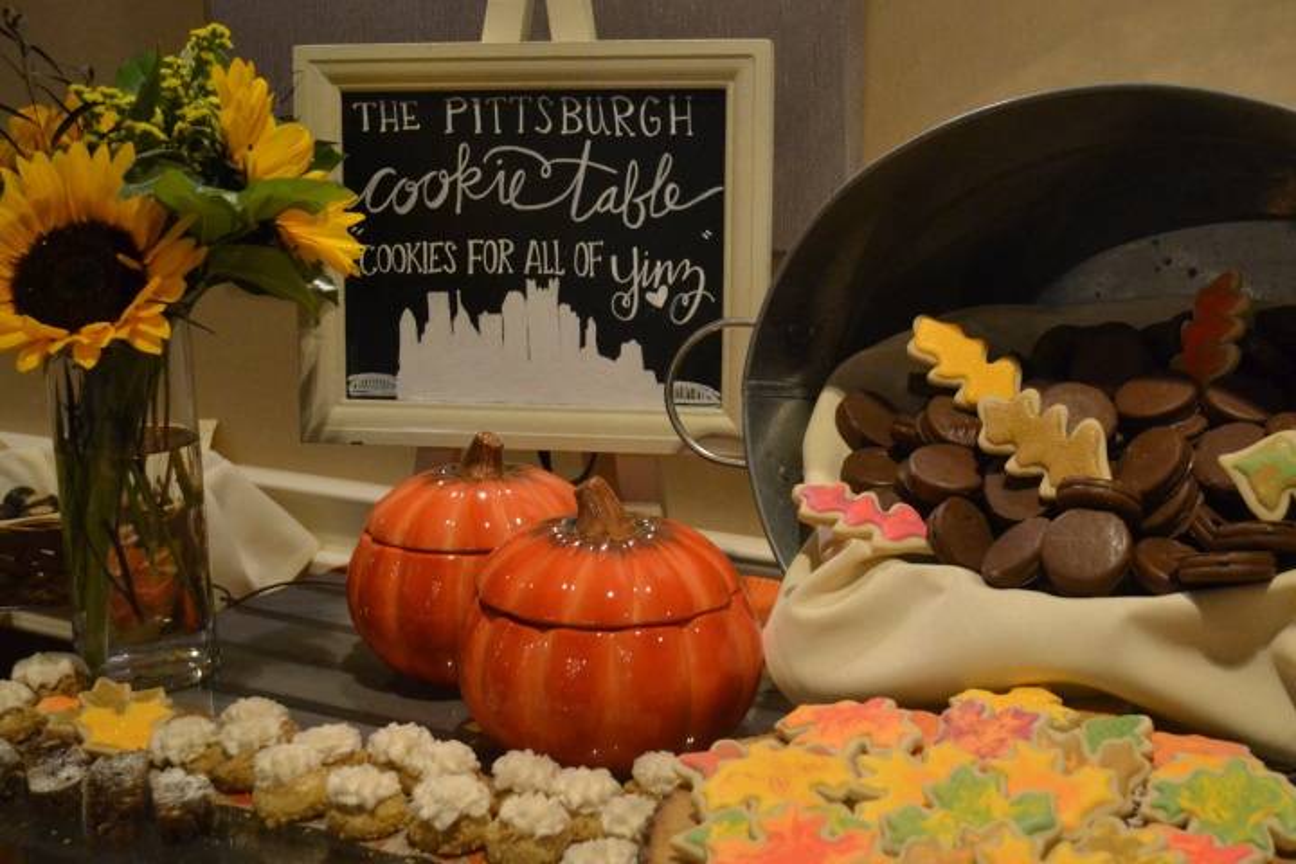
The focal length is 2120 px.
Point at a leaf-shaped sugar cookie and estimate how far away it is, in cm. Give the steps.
Pixel: (1043, 441)
Endpoints: (978, 413), (1109, 468)
Apparent size = √((1109 − 978)² + (468 − 413)²) = 142 px
Real size ≈ 8.4 cm
Distance = focal length × real size / apparent size = 2120 × 8.4 / 142 = 125.4 cm
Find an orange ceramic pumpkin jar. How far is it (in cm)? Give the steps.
Pixel: (611, 639)
Endpoints: (463, 643), (758, 632)
Apparent size = √((758 − 463)² + (643 − 632)²) = 295 px
Real size ≈ 17.4 cm
Distance = focal length × real size / apparent size = 2120 × 17.4 / 295 = 125.0 cm
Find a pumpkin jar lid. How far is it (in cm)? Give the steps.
Pixel: (607, 569)
Endpoints: (481, 571), (733, 569)
Apparent size = √((733 − 481)² + (571 − 569)²) = 252 px
Real size ≈ 15.0 cm
Distance = focal length × real size / apparent size = 2120 × 15.0 / 252 = 126.2 cm
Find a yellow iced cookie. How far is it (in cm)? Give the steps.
Pixel: (765, 776)
Endpoints: (684, 771), (857, 778)
Apparent size = √((857 − 684)² + (778 − 771)²) = 173 px
Real size ≈ 9.3 cm
Distance = focal length × real size / apparent size = 2120 × 9.3 / 173 = 114.0 cm
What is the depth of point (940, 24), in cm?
165.4
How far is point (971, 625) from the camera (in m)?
1.210
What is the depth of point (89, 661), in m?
1.418
